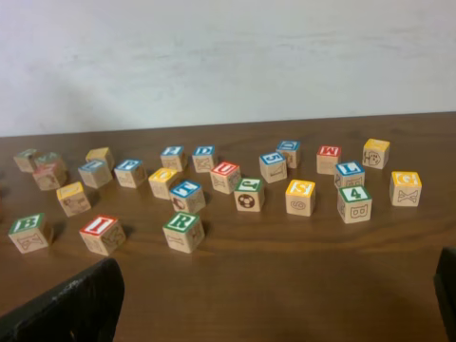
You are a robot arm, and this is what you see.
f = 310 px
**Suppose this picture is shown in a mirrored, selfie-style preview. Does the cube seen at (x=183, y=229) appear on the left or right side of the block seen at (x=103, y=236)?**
left

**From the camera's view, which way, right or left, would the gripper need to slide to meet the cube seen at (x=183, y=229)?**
left

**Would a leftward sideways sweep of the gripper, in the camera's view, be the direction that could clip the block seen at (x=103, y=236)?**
yes

